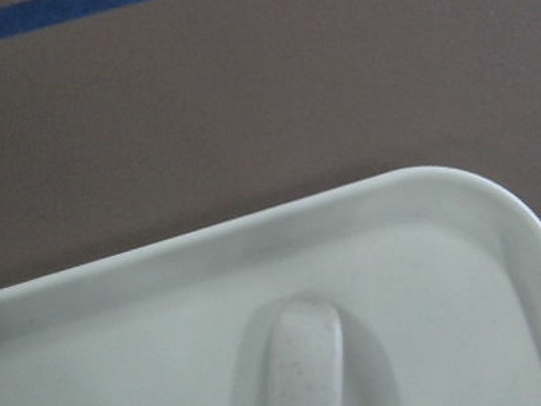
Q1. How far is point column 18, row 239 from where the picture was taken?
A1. 17.1 cm

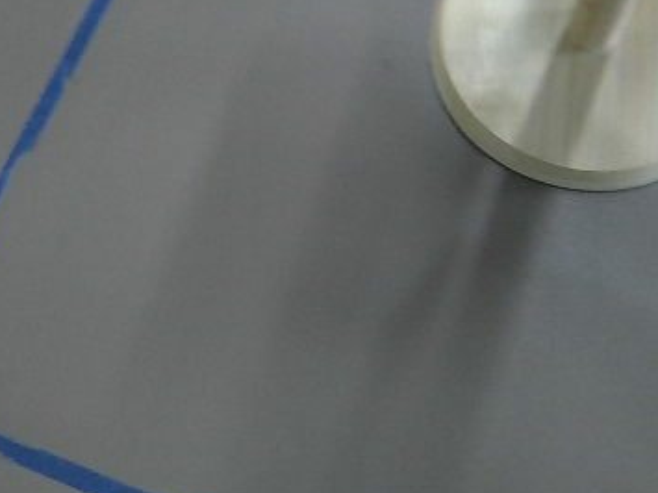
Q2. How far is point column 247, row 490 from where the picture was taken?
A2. 36.7 cm

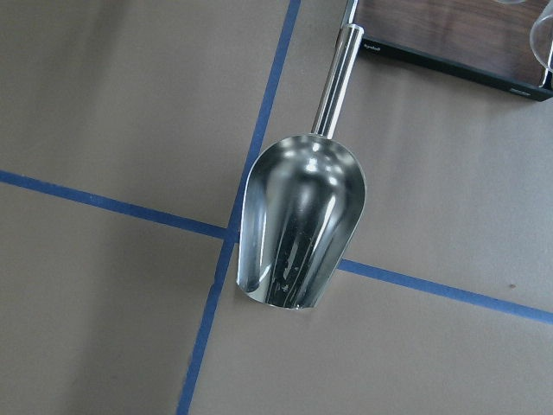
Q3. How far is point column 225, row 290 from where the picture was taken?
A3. 34.5 cm

